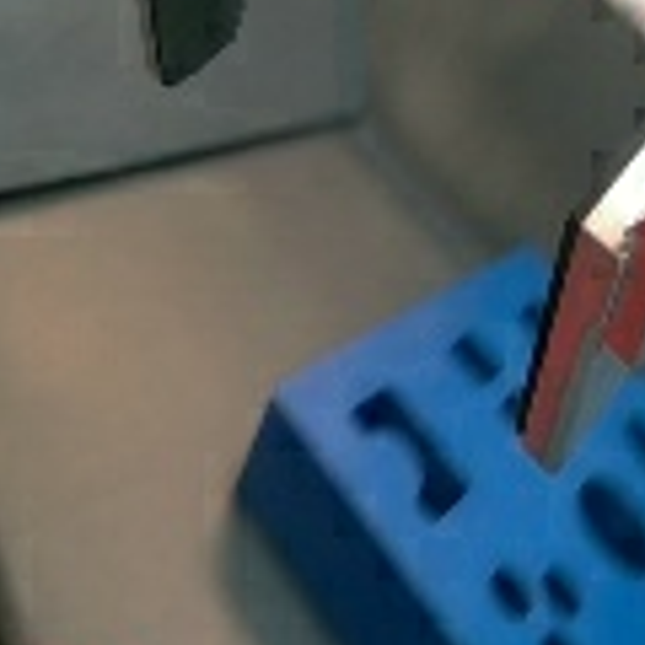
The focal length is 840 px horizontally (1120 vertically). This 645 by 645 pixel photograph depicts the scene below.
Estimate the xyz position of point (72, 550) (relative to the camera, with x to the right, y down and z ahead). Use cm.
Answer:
(-9.6, 6.6, 31.9)

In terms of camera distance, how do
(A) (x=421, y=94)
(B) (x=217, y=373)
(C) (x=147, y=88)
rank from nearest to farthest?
(B) (x=217, y=373) < (C) (x=147, y=88) < (A) (x=421, y=94)

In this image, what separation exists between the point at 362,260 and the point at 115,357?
184mm

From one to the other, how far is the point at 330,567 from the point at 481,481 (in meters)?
0.073

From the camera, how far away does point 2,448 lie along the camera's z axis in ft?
1.093

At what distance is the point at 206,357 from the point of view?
413 mm

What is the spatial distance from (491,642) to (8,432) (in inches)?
7.91

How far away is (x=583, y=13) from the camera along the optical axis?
540 mm

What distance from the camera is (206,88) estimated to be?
0.513 m

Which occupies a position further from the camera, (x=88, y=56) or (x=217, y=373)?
(x=88, y=56)

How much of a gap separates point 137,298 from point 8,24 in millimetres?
120

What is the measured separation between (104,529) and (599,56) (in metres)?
0.382

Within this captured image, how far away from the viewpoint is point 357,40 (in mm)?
621

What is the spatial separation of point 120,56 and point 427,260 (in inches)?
8.47

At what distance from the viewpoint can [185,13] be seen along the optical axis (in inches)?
6.20

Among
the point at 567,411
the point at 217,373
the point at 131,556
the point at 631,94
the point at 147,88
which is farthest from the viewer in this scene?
the point at 631,94

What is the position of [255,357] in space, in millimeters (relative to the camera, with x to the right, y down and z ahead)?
(-34, 14, 428)

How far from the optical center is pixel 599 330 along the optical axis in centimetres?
10.8

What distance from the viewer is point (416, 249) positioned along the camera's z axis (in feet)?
1.822

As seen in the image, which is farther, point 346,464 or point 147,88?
point 147,88

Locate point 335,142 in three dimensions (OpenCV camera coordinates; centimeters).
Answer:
(0.9, -9.4, 59.4)

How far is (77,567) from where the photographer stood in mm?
317

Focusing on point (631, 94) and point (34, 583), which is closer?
point (34, 583)
